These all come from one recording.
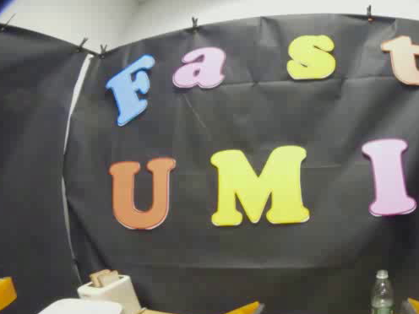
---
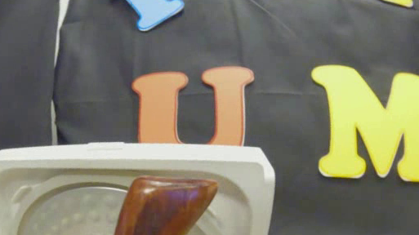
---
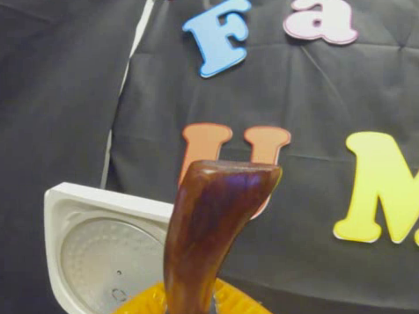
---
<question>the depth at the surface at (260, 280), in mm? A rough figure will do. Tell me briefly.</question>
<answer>Somewhere near 633 millimetres.</answer>
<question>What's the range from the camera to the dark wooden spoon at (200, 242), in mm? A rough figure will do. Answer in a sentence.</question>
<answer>The dark wooden spoon at (200, 242) sits about 88 millimetres away.</answer>
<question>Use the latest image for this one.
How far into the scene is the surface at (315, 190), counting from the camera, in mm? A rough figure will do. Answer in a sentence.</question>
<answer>I'd estimate 658 millimetres.</answer>
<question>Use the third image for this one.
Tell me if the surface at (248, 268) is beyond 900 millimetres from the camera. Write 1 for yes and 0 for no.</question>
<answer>0</answer>
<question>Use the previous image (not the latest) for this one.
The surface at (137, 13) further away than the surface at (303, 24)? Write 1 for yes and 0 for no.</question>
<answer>1</answer>
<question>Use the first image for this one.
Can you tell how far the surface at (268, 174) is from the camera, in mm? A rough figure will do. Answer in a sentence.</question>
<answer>I'd say 963 millimetres.</answer>
